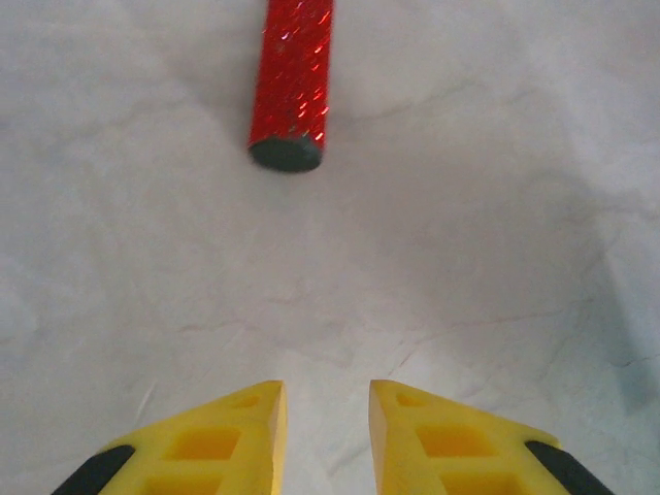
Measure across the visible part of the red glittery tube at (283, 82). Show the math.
Actual size ≈ 3.6 cm
Edges: (257, 79), (327, 88)
Size in pixels = √((327 − 257)² + (88 − 79)²) = 71 px
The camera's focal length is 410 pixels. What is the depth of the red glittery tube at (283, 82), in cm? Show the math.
Distance from the camera = focal length × actual size ÷ size in pixels = 410 × 3.6 ÷ 71 = 20.8 cm
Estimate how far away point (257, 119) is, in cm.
19.9
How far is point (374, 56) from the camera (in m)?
0.275
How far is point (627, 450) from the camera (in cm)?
27.8
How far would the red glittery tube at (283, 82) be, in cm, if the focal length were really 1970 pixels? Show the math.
Distance from the camera = focal length × actual size ÷ size in pixels = 1970 × 3.6 ÷ 71 = 99.9 cm
